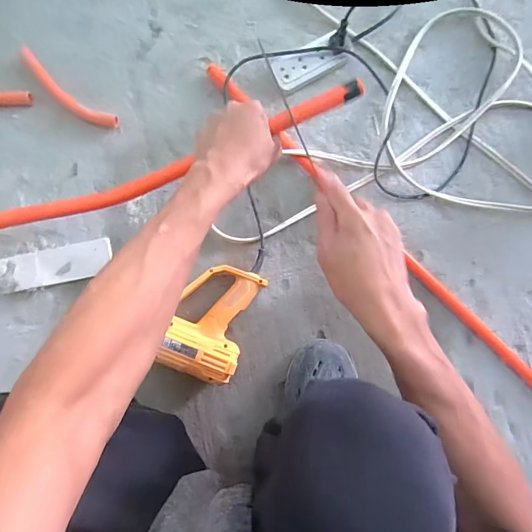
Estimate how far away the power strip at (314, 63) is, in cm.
63.7
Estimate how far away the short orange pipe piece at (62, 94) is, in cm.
62.5
